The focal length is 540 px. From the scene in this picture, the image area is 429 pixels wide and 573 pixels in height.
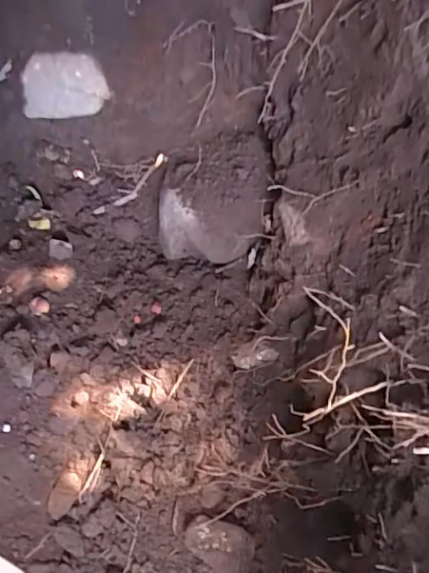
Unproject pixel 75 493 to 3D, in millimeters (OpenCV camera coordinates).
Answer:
(-286, 426, 1061)

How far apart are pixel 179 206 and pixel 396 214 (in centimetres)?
44.6

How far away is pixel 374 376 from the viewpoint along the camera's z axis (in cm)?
86.2

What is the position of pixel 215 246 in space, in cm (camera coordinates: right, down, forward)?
(-0.1, -8.2, 117.7)

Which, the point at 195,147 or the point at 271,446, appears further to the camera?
the point at 195,147

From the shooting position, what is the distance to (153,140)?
1271 mm

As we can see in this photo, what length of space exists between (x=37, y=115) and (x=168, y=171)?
345 mm

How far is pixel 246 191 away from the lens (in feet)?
3.699

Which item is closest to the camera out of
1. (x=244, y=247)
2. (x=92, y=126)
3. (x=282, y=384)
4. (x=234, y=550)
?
(x=234, y=550)

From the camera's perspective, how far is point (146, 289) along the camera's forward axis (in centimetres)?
121.7

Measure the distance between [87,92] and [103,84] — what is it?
3.9 centimetres

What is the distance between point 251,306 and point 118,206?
43.7 centimetres

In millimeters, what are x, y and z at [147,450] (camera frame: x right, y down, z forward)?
(-135, 331, 1059)

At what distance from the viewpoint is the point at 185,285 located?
1.199 meters

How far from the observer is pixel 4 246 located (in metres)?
1.281

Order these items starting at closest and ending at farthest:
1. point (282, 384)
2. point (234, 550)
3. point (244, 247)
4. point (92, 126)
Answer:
point (234, 550), point (282, 384), point (244, 247), point (92, 126)

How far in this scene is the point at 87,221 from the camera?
1.309m

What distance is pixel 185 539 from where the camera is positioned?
37.81 inches

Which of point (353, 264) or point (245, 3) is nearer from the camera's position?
point (353, 264)

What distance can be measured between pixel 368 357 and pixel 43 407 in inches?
26.73

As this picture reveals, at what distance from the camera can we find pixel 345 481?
83.5 centimetres

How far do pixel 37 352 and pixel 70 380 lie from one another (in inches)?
3.92

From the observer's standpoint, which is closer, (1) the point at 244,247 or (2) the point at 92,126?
(1) the point at 244,247
